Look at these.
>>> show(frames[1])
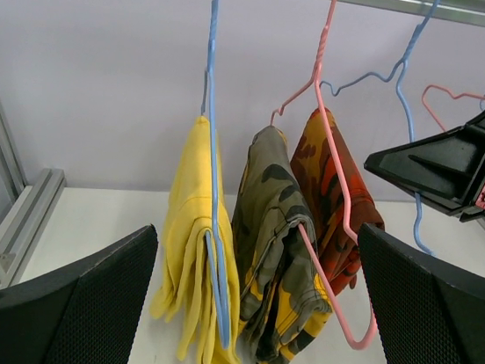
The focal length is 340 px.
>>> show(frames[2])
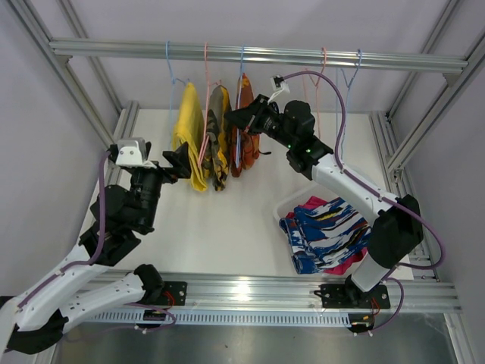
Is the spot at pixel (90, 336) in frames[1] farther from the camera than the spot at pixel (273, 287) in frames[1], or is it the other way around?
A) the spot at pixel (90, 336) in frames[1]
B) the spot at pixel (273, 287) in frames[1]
B)
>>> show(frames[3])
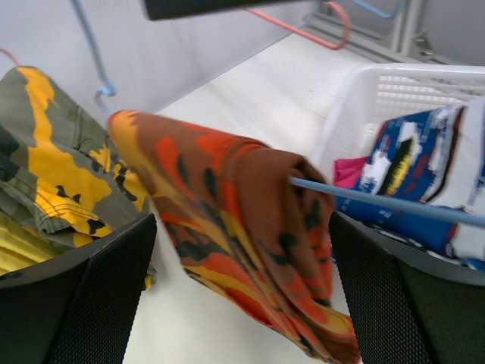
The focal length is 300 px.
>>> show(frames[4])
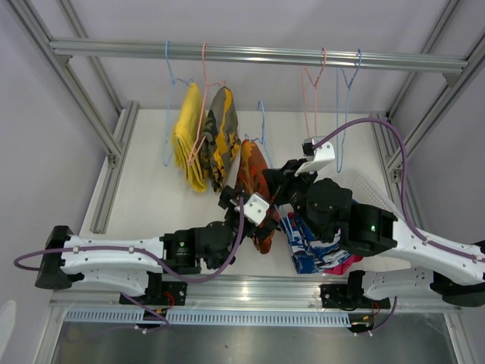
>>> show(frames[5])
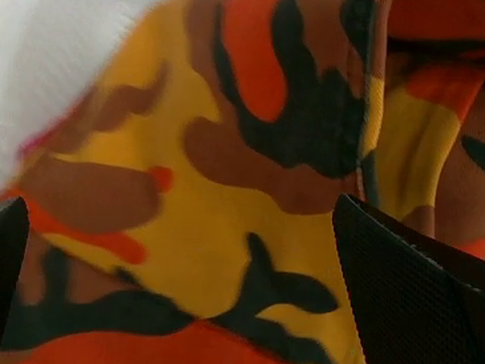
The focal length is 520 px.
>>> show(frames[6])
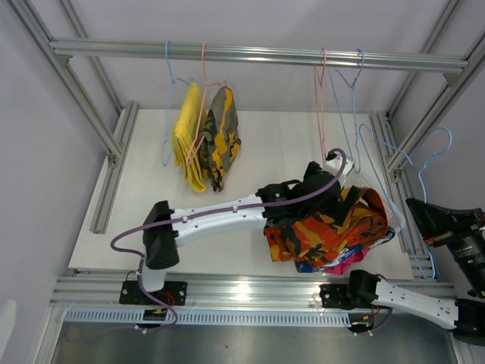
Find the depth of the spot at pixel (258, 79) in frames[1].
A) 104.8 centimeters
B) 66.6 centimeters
B)
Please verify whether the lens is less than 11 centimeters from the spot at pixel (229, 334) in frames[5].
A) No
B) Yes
A)
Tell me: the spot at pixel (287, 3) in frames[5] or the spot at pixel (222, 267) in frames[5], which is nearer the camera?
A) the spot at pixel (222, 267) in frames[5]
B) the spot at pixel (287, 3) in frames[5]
B)
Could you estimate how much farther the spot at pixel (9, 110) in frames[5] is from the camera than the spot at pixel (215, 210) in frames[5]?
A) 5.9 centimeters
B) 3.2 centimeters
A)
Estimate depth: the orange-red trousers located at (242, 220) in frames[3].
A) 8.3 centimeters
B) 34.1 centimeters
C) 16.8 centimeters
C)
